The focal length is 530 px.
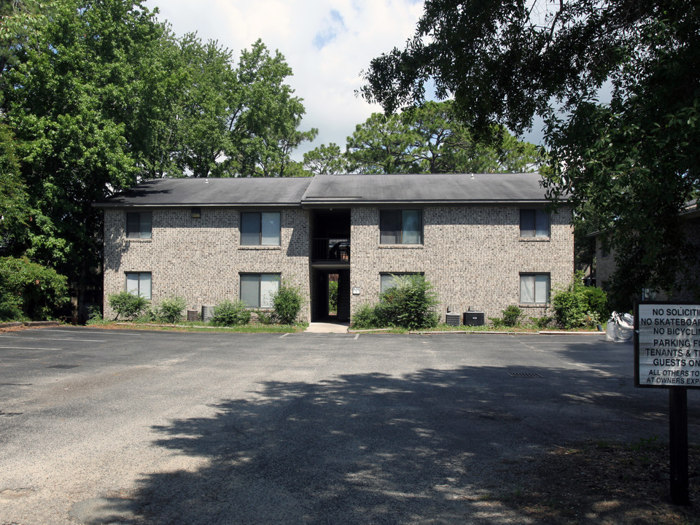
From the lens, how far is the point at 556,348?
17071 millimetres

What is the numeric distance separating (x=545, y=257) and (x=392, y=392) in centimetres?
1735

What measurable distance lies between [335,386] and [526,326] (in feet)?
53.8

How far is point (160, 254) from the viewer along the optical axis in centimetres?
2588

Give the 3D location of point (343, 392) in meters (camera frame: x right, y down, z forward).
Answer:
(-0.11, 2.33, 9.48)

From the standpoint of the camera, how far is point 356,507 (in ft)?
14.6

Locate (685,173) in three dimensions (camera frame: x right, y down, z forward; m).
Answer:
(3.30, -0.88, 5.27)

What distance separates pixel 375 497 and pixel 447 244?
68.1 ft

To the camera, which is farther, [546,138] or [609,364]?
[609,364]

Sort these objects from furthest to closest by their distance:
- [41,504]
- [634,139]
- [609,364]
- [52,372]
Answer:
[609,364] > [52,372] > [634,139] > [41,504]

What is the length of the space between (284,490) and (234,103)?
38574 mm

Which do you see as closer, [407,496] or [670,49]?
[407,496]

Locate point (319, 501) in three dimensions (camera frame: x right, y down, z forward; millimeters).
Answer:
(-269, 2065, 4586)

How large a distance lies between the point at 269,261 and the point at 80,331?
8700 mm

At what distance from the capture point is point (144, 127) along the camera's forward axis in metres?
27.2

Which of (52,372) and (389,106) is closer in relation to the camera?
(389,106)

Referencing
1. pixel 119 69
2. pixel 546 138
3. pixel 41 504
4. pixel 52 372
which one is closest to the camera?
pixel 41 504

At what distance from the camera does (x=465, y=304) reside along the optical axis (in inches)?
967

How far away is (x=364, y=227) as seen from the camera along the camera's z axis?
25.0 m

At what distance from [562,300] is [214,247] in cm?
1640

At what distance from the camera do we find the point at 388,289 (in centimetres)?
2403

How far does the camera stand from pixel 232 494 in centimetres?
469

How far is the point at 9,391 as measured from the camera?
9145mm
